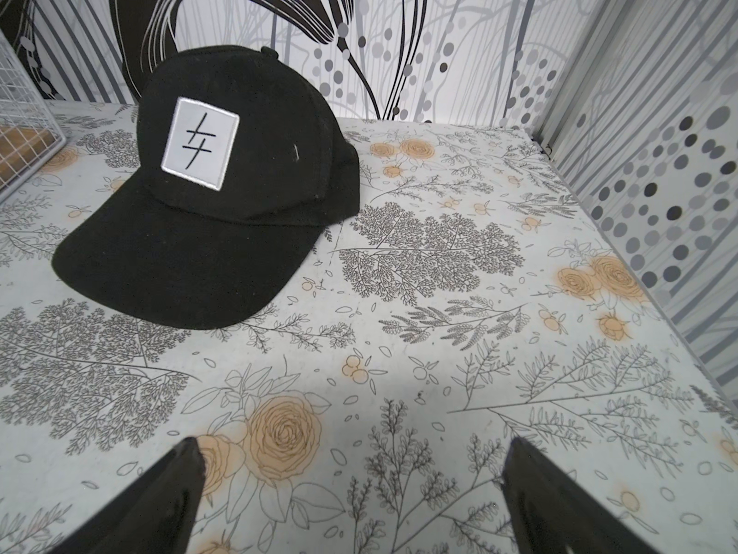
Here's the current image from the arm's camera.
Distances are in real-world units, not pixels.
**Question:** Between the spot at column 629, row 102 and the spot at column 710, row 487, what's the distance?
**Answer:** approx. 0.350m

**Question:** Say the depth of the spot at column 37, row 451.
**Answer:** approx. 0.144m

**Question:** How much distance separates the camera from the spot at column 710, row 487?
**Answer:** approx. 0.178m

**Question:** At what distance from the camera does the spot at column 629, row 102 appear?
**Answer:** approx. 0.355m

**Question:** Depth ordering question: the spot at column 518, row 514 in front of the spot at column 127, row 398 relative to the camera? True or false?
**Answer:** true

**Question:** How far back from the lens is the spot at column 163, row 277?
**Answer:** approx. 0.191m

